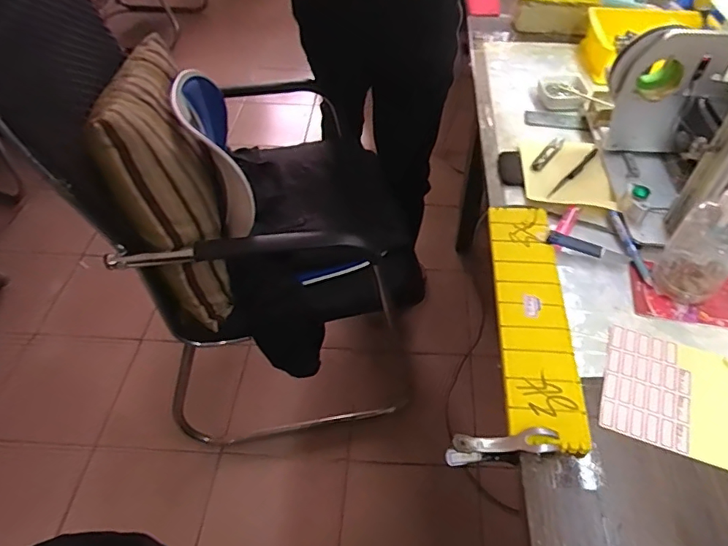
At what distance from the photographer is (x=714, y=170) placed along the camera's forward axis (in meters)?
0.576

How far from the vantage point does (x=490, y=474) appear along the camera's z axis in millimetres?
1136

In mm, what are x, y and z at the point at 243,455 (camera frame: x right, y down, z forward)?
(-298, 457, 1250)

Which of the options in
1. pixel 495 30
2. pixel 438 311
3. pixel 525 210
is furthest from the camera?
pixel 438 311

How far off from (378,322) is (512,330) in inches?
27.77

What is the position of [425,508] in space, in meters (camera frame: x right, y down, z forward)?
(0.148, 0.566, 1.180)

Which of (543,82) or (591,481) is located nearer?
(591,481)

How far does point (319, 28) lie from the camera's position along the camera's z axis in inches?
41.87

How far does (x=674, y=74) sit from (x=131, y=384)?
1496mm

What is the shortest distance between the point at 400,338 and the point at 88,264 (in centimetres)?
122.8

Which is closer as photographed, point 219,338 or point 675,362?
point 675,362

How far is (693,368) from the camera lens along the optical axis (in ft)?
1.796

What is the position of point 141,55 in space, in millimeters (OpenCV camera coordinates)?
(-407, -398, 948)

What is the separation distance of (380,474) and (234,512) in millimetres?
374

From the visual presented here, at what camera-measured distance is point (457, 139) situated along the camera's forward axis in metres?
1.711

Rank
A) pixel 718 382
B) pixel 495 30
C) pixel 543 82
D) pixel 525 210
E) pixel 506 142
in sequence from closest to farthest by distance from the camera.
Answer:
pixel 718 382
pixel 525 210
pixel 506 142
pixel 543 82
pixel 495 30

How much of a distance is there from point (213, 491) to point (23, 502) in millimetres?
533

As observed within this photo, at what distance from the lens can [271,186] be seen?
45.22 inches

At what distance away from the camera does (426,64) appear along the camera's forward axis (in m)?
1.090

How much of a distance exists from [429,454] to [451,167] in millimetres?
1002

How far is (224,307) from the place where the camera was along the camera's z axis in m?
0.940

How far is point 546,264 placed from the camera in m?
0.642

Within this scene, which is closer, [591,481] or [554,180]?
[591,481]
